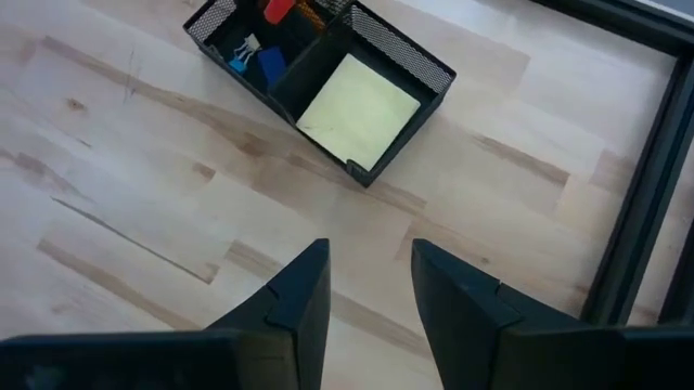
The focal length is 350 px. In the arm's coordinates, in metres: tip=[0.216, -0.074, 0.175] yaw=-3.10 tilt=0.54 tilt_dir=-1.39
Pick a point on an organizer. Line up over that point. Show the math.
Organizer: pixel (350, 31)
Going straight down, the gripper lands at: (378, 254)
Error right in the image ~ -0.021 m
Error up in the image ~ 0.192 m
Image right, in the arm's axes = (cos(yaw), sin(yaw)) = (cos(-3.10), sin(-3.10)) = (-0.999, -0.042)
Image up, in the arm's axes = (-sin(yaw), cos(yaw)) = (0.042, -0.999)
Move = error right * image right + error up * image up = -0.021 * (-0.999, -0.042) + 0.192 * (0.042, -0.999) = (0.029, -0.191) m
Goal = tip + move = (0.216, -0.074) + (0.029, -0.191) = (0.245, -0.265) m
Distance to move = sqrt(0.029**2 + (-0.191)**2) = 0.193 m
Already lined up (within 0.02 m)? 0.193 >= 0.02, so no
